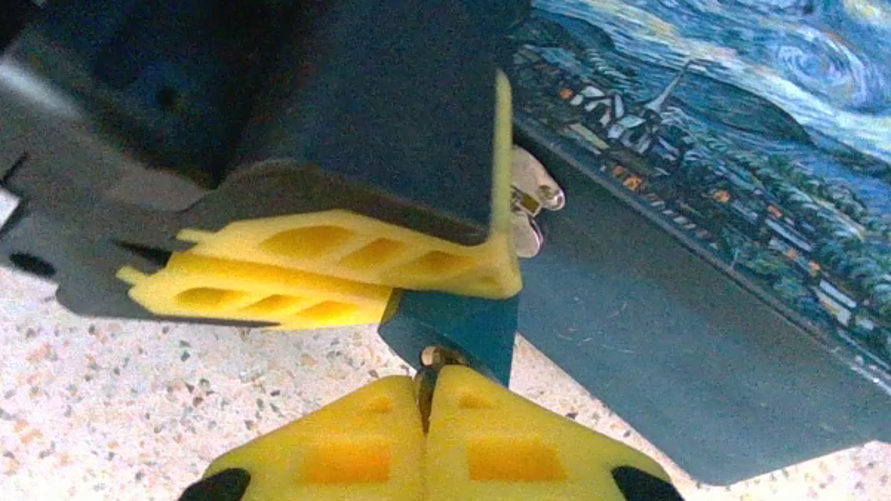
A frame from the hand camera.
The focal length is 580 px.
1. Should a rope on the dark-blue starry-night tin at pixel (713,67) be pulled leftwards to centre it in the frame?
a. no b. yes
b. yes
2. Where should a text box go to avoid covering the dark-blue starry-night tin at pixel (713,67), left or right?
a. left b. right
a. left
